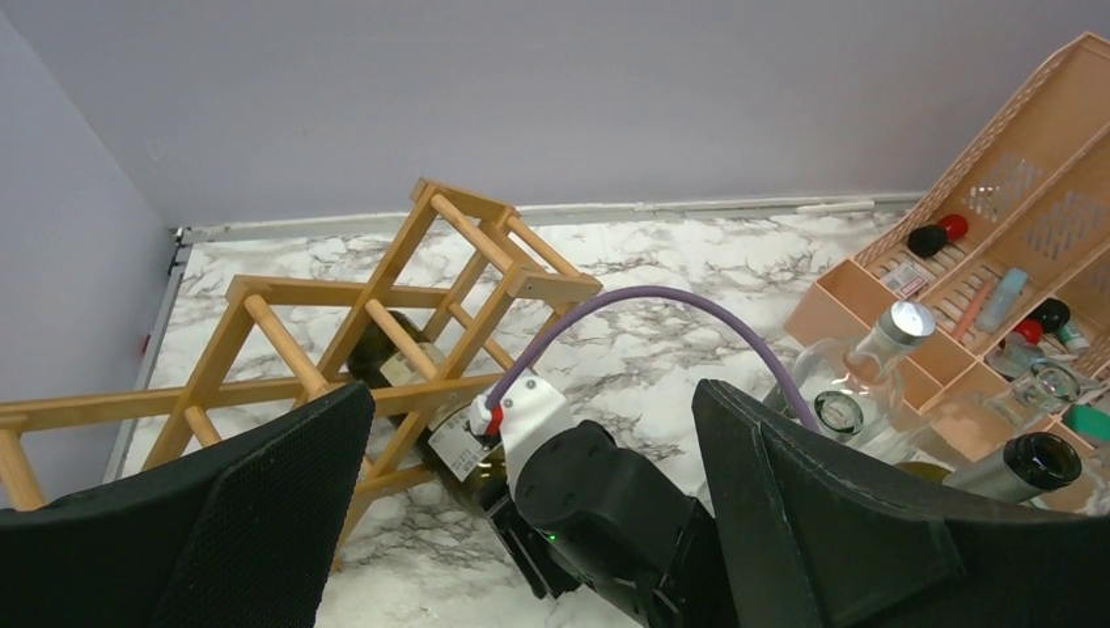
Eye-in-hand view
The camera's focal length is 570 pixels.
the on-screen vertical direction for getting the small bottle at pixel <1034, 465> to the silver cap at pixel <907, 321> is up
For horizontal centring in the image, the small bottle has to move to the left.
